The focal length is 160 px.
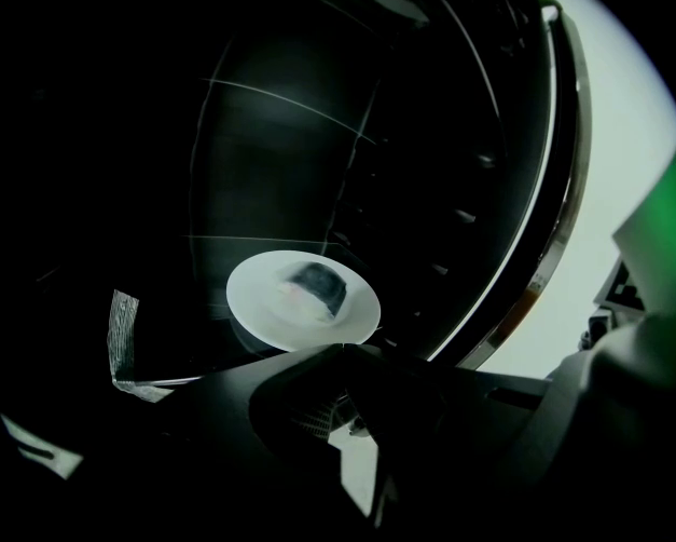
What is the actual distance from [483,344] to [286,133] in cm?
40.3

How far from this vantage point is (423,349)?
0.202 meters

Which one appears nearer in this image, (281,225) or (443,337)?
(443,337)

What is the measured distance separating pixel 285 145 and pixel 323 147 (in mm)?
71

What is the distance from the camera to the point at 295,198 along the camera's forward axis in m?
0.276

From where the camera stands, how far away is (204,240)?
22.4cm

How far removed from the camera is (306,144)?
0.230 meters

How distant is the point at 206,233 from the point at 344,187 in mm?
270

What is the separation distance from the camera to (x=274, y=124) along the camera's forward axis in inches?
7.38

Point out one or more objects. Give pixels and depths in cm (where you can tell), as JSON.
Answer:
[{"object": "open fridge", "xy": [444, 133], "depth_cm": 14.8}, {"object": "plate", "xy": [256, 306]}]

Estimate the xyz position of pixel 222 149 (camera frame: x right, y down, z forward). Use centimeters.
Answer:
(-16.9, -17.6, 17.4)

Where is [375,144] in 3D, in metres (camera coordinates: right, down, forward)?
(0.066, -0.223, 0.238)

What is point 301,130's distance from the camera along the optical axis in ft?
0.692

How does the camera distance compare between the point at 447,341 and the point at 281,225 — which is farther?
the point at 281,225

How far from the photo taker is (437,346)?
18.6cm

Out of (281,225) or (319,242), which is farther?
(319,242)

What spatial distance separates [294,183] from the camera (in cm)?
25.9

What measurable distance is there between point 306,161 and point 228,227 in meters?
0.176
